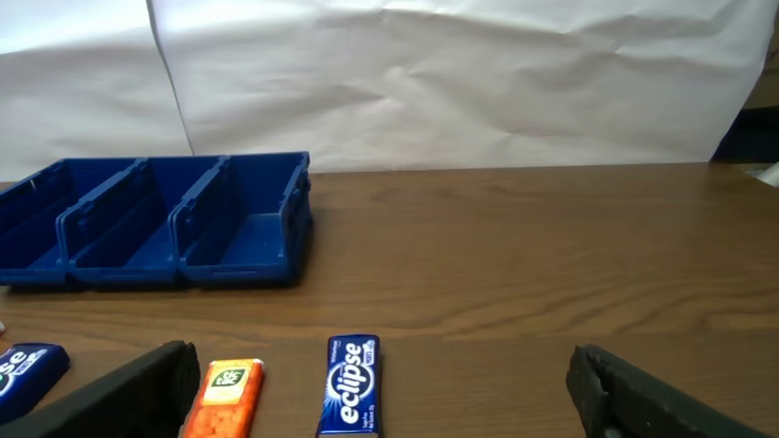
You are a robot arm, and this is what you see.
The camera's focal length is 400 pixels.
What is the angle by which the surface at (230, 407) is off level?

3°

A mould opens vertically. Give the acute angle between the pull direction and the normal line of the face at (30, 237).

89°

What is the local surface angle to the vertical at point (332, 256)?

90°

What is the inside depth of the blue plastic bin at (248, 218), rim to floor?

3.1 inches

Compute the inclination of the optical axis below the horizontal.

30°

